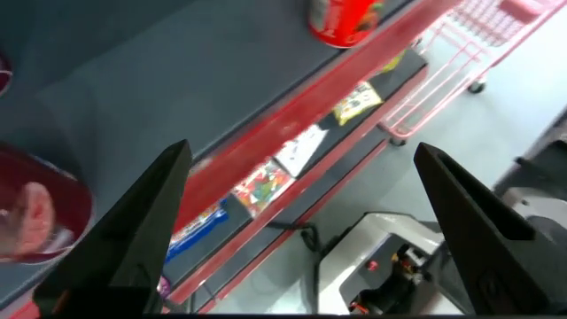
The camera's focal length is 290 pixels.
So how far away from us is the point at 252,241 in this picture?
a: 484 mm
b: 1013 mm

b

Which of the point at 492,263 and the point at 536,58 is the camera farther from?
a: the point at 536,58
b: the point at 492,263

a

Estimate, in the real 3D scene, the distance from the point at 492,263 to the point at 426,23.
a: 156 mm
b: 471 mm
c: 326 mm
d: 226 mm

c

